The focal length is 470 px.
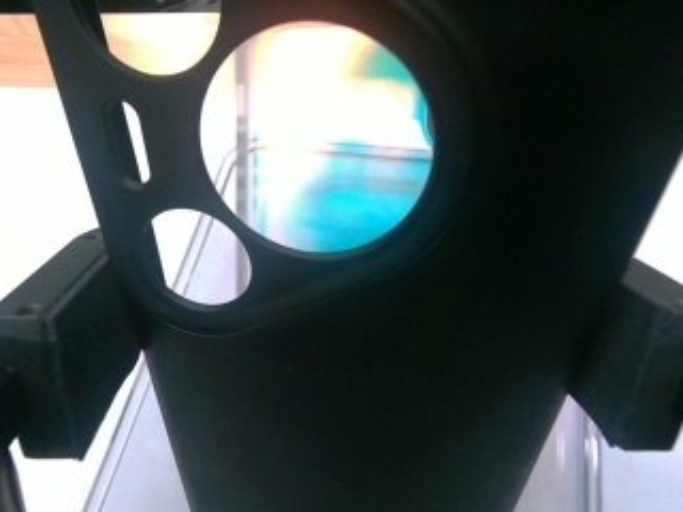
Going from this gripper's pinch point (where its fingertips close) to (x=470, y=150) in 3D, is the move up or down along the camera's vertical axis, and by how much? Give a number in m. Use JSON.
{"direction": "up", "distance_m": 0.021}

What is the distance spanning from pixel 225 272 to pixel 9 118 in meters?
0.196

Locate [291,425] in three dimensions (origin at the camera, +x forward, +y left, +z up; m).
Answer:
(0.086, 0.009, -0.032)

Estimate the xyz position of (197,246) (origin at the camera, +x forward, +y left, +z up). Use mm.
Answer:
(211, 67, 4)

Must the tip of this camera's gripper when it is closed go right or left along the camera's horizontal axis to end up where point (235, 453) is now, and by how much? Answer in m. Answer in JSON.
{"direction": "left", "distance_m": 0.018}

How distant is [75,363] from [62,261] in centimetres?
1.9

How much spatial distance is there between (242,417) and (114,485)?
0.387 ft

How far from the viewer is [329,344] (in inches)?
3.06

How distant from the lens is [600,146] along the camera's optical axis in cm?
6.4

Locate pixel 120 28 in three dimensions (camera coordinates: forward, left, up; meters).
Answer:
(0.336, 0.168, 0.173)

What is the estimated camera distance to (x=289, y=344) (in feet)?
0.255

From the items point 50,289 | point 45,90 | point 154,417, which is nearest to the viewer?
point 50,289

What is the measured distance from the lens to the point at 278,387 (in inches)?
3.22

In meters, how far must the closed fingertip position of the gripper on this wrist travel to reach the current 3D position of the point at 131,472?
0.120

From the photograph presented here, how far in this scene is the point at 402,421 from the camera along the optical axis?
8.5 centimetres

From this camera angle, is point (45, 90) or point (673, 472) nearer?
point (673, 472)

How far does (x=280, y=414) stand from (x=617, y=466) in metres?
0.121

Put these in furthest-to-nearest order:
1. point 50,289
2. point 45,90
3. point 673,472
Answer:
point 45,90
point 673,472
point 50,289

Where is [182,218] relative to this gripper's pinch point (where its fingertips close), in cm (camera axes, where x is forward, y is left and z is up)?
(10.6, 7.5, 2.5)

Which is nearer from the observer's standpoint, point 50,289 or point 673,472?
point 50,289

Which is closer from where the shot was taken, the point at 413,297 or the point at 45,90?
the point at 413,297

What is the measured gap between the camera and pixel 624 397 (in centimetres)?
7.7

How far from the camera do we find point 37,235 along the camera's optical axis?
0.738 feet

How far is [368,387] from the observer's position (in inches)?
3.22

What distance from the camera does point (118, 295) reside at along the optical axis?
0.079m

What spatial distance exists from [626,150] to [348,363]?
5.1 centimetres

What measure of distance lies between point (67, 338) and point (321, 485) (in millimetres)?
56
